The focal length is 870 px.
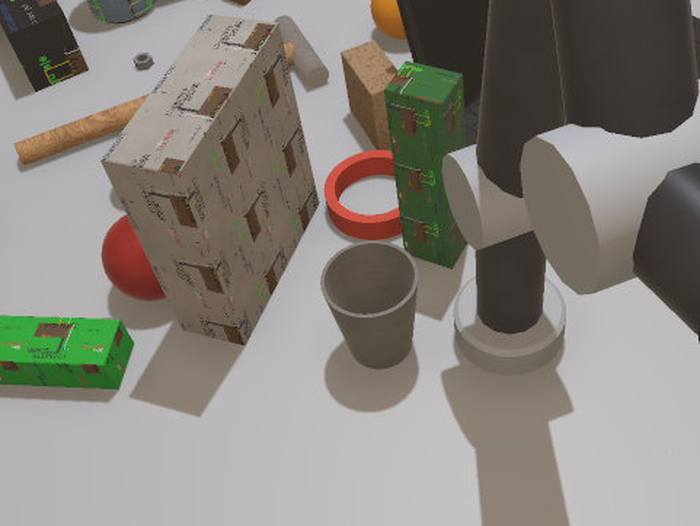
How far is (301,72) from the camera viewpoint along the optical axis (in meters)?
0.965

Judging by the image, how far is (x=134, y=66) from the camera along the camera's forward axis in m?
1.039

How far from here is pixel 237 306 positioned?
0.727m

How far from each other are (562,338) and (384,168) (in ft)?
0.853

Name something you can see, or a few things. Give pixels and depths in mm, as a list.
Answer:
- box (35, 26): 980 mm
- cup (373, 290): 731 mm

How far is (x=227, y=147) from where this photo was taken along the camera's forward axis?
0.659 metres

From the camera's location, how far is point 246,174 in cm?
69.6

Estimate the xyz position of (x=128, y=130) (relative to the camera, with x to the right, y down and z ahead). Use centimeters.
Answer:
(-15.9, -9.5, 63.6)

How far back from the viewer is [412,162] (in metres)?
0.700

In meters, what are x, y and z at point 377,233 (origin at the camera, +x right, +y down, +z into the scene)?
(0.026, -0.027, 0.809)

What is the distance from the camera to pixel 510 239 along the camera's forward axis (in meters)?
0.602

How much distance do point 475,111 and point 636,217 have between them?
0.581 m

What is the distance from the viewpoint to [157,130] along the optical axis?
631 mm
